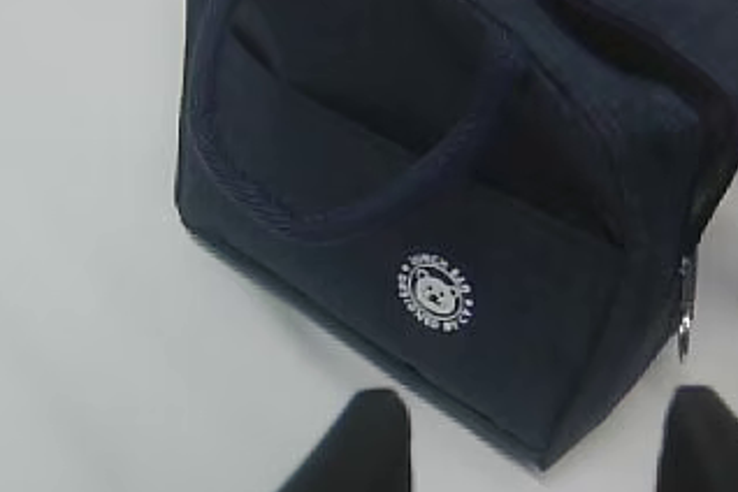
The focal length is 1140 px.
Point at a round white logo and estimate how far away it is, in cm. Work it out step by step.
Position in the image: (432, 288)
Edge pixels: (405, 262), (466, 323)
Apparent size = sqrt((466 - 405)**2 + (323 - 262)**2) = 86 px
Actual size ~ 3.4 cm
Depth = focal length * actual size / apparent size = 1140 * 3.4 / 86 = 45.1 cm
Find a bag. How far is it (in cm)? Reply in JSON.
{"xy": [469, 91], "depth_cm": 40.0}
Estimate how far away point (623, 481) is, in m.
0.484
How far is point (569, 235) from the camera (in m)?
0.399
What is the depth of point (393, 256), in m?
0.456
